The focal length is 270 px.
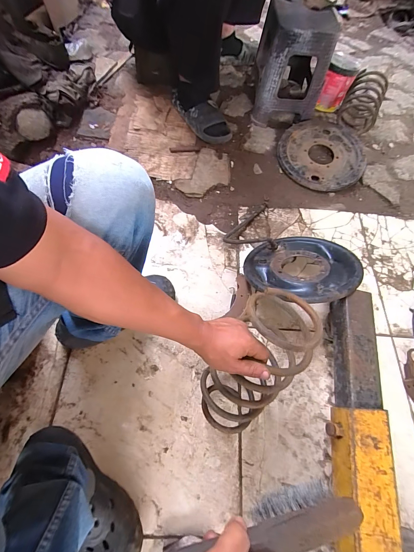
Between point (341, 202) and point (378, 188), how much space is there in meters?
0.138

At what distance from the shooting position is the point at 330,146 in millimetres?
956

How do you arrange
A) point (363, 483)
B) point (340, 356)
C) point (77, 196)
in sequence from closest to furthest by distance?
point (77, 196) < point (363, 483) < point (340, 356)

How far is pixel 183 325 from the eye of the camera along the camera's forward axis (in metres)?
0.376

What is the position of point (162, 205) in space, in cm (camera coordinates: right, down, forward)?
(-14.3, -23.2, 84.9)

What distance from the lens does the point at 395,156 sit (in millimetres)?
988

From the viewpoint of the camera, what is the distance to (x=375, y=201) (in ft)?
2.938

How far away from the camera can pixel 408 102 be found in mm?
1129

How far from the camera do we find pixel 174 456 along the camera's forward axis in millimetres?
588

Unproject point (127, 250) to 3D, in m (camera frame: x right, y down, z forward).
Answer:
(-0.109, -0.038, 0.368)

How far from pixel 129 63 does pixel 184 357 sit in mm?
1213

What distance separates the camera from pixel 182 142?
93.8 cm

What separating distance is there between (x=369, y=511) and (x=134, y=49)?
54.41 inches

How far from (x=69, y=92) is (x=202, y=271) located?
2.448 ft

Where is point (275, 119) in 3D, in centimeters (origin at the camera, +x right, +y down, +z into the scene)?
(26.2, -61.1, 101.4)

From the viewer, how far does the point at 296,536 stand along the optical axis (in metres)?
0.284

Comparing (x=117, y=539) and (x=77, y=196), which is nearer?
(x=77, y=196)

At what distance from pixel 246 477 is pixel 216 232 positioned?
597 mm

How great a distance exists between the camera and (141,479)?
1.864 feet

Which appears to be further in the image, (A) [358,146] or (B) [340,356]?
(A) [358,146]

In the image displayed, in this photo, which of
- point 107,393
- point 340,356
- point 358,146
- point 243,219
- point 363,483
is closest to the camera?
point 363,483

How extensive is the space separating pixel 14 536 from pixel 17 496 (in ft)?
0.221

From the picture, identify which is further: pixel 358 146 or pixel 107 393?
pixel 358 146
